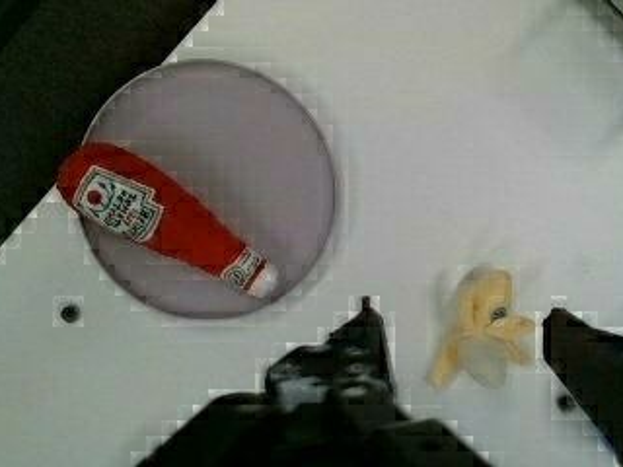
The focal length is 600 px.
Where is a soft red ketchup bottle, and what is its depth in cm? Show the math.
Location: (162, 220)
Endpoints: (65, 164), (276, 269)
Size in the image = √((276 − 65)² + (269 − 164)²) = 236 px
True size ≈ 20.8 cm
Depth = focal length × true size / size in the image = 600 × 20.8 / 236 = 52.9 cm
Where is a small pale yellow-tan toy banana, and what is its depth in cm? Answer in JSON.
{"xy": [479, 327], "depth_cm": 60.4}
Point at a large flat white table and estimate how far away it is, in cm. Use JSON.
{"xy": [472, 154], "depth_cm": 60.7}
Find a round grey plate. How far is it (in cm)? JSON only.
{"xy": [263, 137], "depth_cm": 60.1}
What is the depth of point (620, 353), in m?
0.14
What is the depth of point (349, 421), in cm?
10.0
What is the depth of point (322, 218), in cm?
59.7
